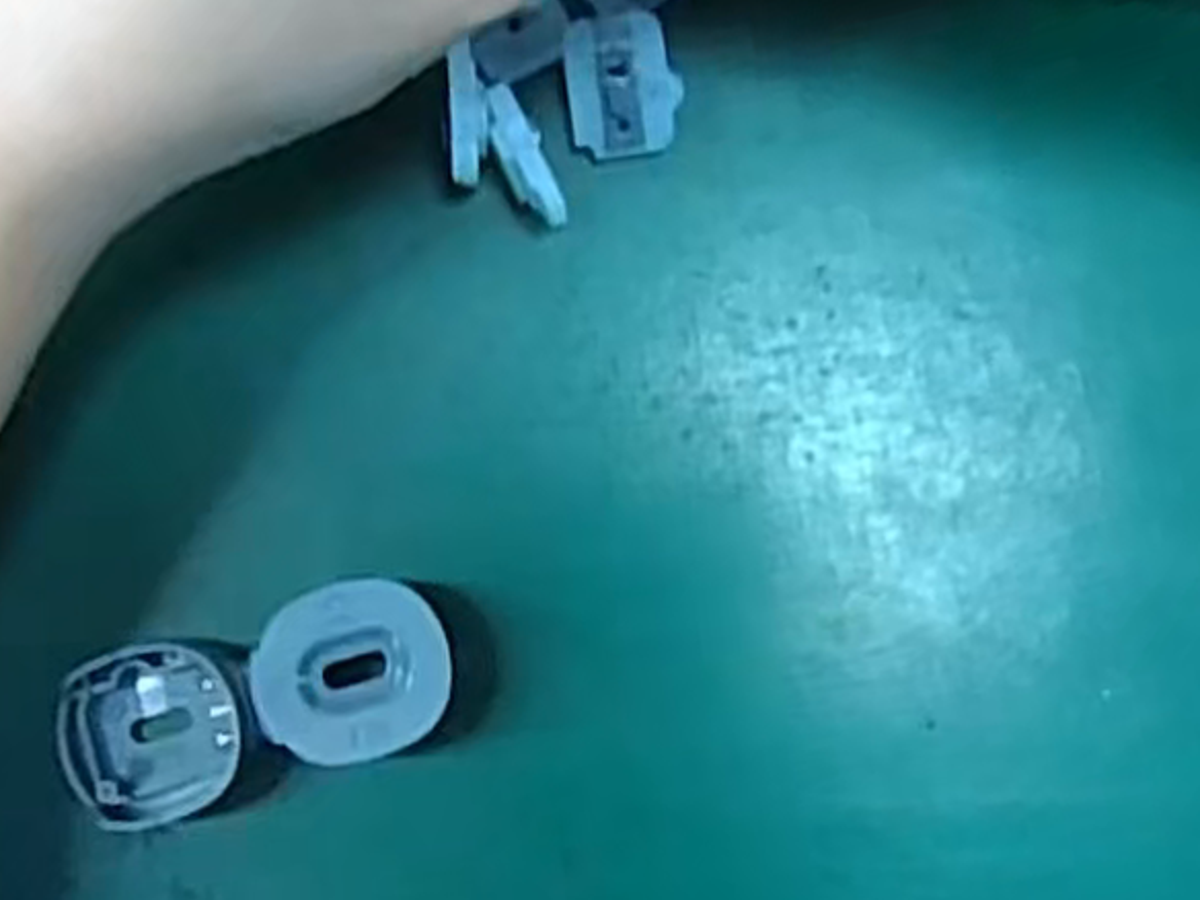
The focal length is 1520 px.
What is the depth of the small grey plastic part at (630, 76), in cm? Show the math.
Opposite edges: (624, 12), (624, 159)
Actual size ~ 2.3 cm
Size in the image = 159 - 12 = 147 px
Distance = focal length * actual size / size in the image = 1520 * 2.3 / 147 = 23.8 cm
